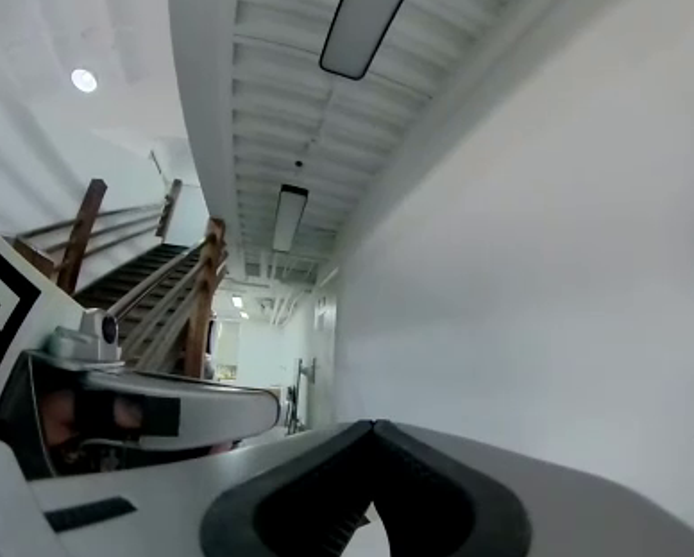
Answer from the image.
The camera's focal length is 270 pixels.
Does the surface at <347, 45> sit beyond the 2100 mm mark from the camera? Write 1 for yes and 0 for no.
0
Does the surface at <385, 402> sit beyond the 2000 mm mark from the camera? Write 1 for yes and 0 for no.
0
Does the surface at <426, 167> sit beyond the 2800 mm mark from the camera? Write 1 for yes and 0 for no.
0
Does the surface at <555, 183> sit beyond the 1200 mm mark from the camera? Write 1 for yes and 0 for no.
0
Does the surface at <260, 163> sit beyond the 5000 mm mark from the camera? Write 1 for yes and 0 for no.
0
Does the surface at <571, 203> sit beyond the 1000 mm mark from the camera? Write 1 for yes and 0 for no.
0
